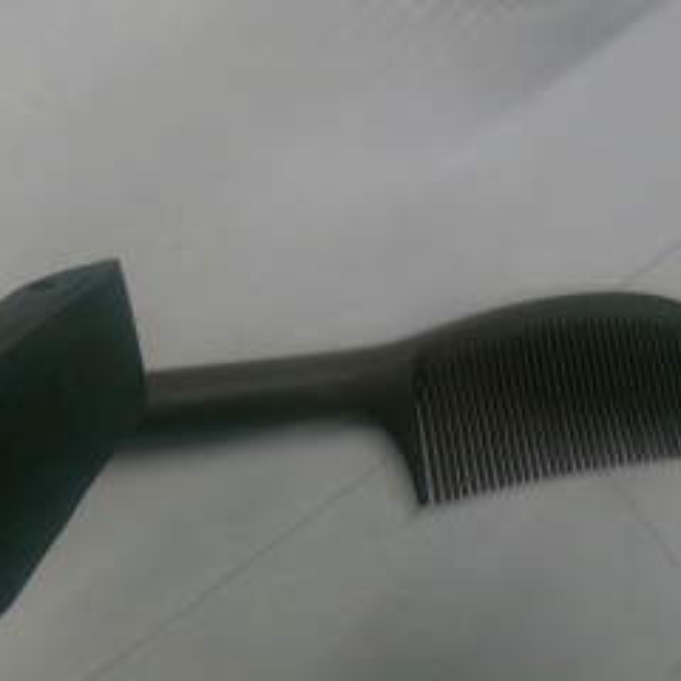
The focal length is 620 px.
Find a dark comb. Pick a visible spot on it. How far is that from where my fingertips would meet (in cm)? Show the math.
Where the fingertips would meet: at (424, 314), depth ~ 10.8 cm
Dark comb: at (571, 384), depth ~ 17.9 cm
Forward = object depth - fingertip depth = 17.9 - 10.8 = 7.1 cm
Right of the fingertips ~ 4.6 cm
Down from the fingertips ~ 1.7 cm
Distance = sqrt(forward**2 + right**2 + down**2) = sqrt(7.1**2 + 4.6**2 + 1.7**2) = 8.6 cm
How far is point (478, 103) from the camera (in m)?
0.20
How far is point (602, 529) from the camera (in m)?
0.18
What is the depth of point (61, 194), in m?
0.18
